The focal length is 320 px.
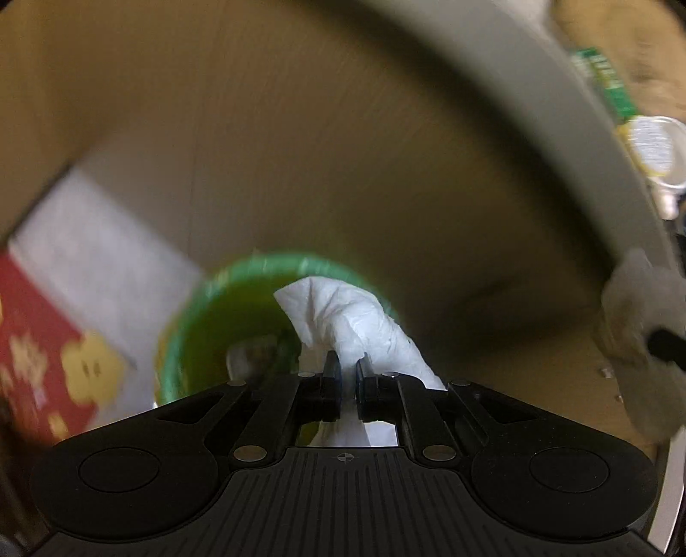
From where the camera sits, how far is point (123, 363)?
2.182ft

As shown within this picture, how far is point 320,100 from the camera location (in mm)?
229

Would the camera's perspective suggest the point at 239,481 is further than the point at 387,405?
No

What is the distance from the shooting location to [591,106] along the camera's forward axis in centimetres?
12.7

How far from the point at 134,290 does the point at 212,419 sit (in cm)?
83.1

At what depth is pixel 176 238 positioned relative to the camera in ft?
2.200

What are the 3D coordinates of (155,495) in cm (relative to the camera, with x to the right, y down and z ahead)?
(-3.5, 4.0, 4.2)

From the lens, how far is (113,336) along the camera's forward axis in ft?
2.186

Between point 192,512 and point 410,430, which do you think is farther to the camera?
point 410,430

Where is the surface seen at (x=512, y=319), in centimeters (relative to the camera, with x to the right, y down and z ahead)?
(20.6, 4.6, 35.4)

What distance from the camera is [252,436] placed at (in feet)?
0.218

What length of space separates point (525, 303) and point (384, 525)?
0.339 metres

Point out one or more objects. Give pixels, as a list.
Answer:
- green bin (193, 326)
- crumpled white tissue (343, 313)

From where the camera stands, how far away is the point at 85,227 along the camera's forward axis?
0.667 meters

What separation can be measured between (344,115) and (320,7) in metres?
0.093

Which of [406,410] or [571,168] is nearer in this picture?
[406,410]

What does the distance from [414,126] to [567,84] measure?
11.9 cm

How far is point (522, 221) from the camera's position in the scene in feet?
0.786
